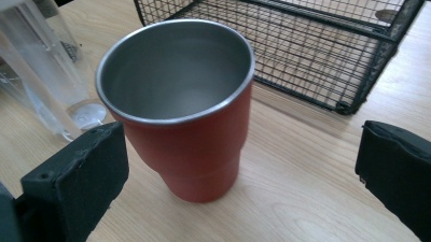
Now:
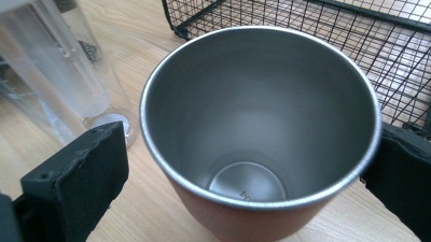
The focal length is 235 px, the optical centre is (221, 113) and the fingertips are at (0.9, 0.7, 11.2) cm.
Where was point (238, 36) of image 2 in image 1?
[172, 27]
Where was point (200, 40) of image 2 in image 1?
[144, 30]
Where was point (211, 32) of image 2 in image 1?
[151, 25]
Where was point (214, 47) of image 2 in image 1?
[154, 37]
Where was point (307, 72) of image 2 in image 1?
[226, 53]
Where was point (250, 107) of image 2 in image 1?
[191, 84]
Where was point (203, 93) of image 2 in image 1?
[151, 73]
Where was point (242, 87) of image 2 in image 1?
[184, 69]
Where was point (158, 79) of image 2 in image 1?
[109, 61]
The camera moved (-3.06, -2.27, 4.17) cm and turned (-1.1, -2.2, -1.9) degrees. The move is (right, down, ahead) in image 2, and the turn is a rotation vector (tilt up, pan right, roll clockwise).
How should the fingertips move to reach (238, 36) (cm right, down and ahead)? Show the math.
Match in image 1: (172, 27)
Lens distortion: small
With the camera's turn undone = (172, 27) rotated by (1.1, 2.2, 1.9) degrees = (184, 21)
Parallax in x = 184 - 238 = -54 px
Pixels from centre = 184 - 221 = -37 px
Depth = (focal length * move right - pixels from centre * move ahead) / parallax = (235 * (-3.06) - (-37) * 4.17) / (-54) = (-719.1 - (-154.29)) / (-54) = -564.81 / (-54) = 10.5 cm
Right of the camera = (x - centre x) * depth / focal length = (238 - 221) * 10.5 / 235 = 0.8 cm
Down from the camera = (y - centre y) * depth / focal length = (36 - 113) * 10.5 / 235 = -3.4 cm
Offset = (right, down, depth) - fingertips = (0.8, -3.4, 10.5) - (0.9, 0.7, 11.2) = (-0.1, -4.1, -0.7) cm
Is that point where the fingertips would close? no
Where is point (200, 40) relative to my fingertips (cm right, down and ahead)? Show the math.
Match in image 1: (144, 30)
Lens distortion: small
With the camera's turn undone = (144, 30) rotated by (1.1, 2.2, 1.9) degrees = (156, 24)
Parallax in x = 156 - 200 = -44 px
Pixels from centre = 156 - 221 = -65 px
Depth = (focal length * move right - pixels from centre * move ahead) / parallax = (235 * (-3.06) - (-65) * 4.17) / (-44) = (-719.1 - (-271.05)) / (-44) = -448.05 / (-44) = 10.2 cm
Right of the camera = (x - centre x) * depth / focal length = (200 - 221) * 10.2 / 235 = -0.9 cm
Down from the camera = (y - centre y) * depth / focal length = (40 - 113) * 10.2 / 235 = -3.2 cm
Offset = (right, down, depth) - fingertips = (-0.9, -3.2, 10.2) - (0.9, 0.7, 11.2) = (-1.8, -3.9, -1.0) cm
Is that point where the fingertips would close? no
